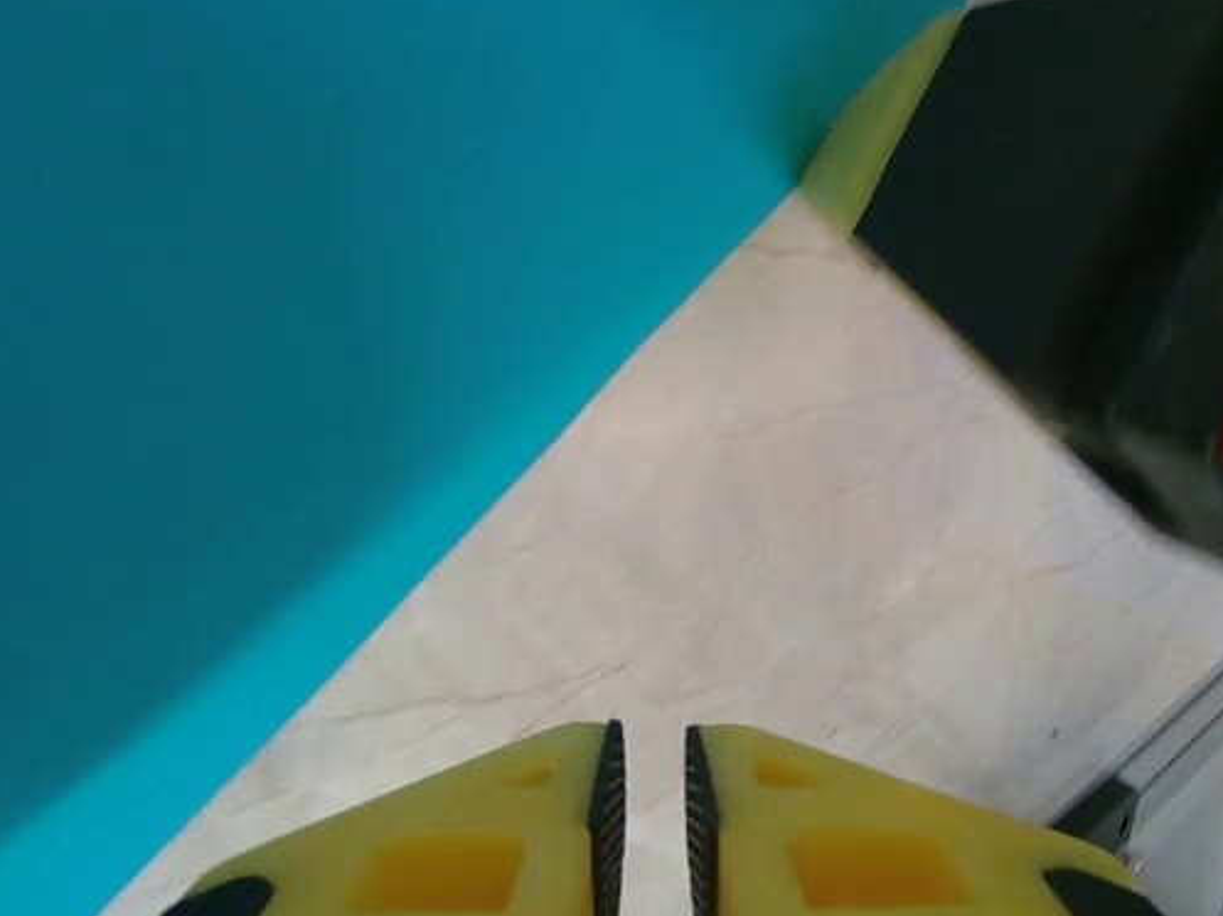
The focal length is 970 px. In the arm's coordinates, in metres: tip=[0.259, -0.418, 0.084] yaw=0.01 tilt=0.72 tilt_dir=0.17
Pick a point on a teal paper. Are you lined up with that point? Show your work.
Teal paper: at (311, 144)
Where the gripper would land if it went straight down: (358, 538)
Error right in the image ≈ 0.000 m
Error up in the image ≈ 0.055 m
Image right, in the arm's axes = (cos(yaw), sin(yaw)) = (cos(0.01), sin(0.01)) = (1.000, 0.010)
Image up, in the arm's axes = (-sin(yaw), cos(yaw)) = (-0.010, 1.000)
Move = error right × image right + error up × image up = 0.000 × (1.000, 0.010) + 0.055 × (-0.010, 1.000) = (-0.001, 0.055) m
New position = tip + move = (0.259, -0.418) + (-0.001, 0.055) = (0.258, -0.363) m
Distance to move = √((-0.001)² + 0.055²) = 0.055 m
Lined up (within 0.02 m)? 0.055 ≥ 0.02, so no
